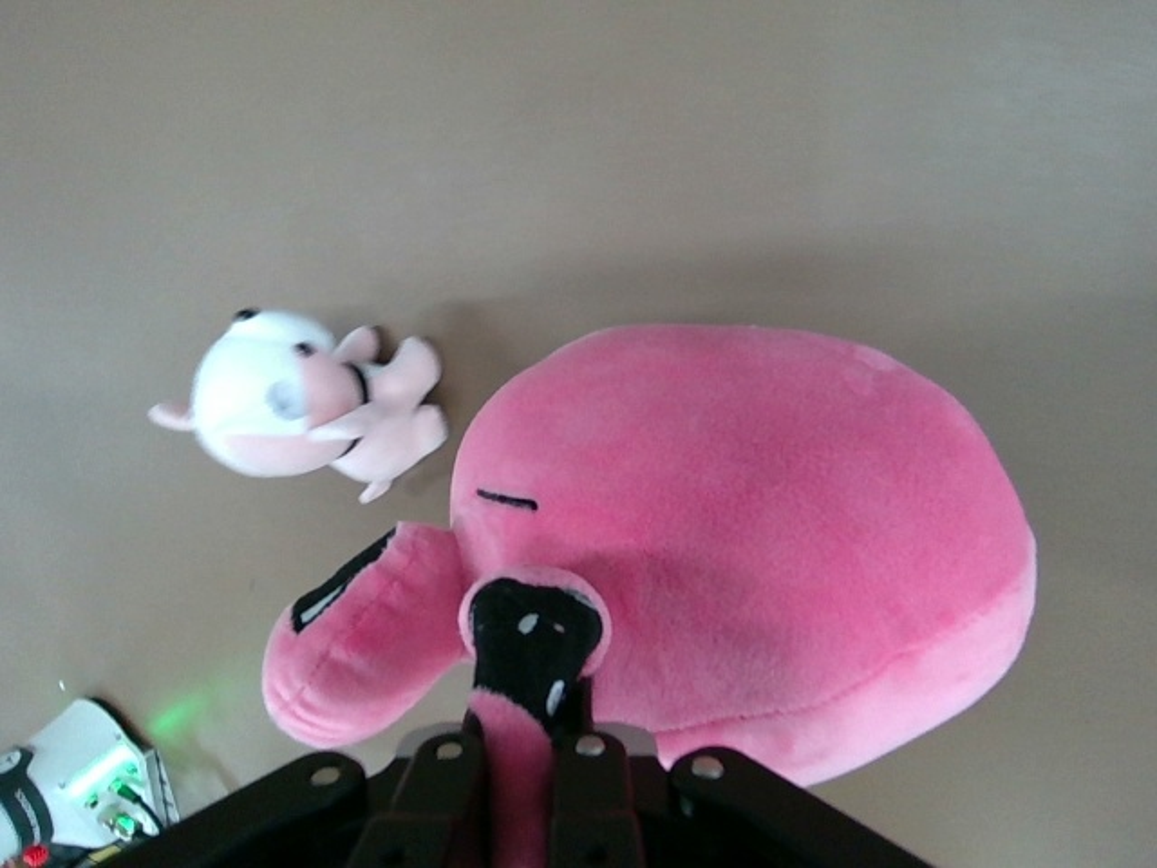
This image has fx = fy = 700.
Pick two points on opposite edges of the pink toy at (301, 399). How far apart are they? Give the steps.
Real span: about 18.7 cm
Edge pixels: (196, 374), (444, 433)
Span in the image = sqrt((444 - 196)^2 + (433 - 374)^2) = 255 px
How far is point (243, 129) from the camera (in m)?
0.58
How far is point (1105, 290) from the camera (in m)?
0.37
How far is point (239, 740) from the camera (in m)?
0.88
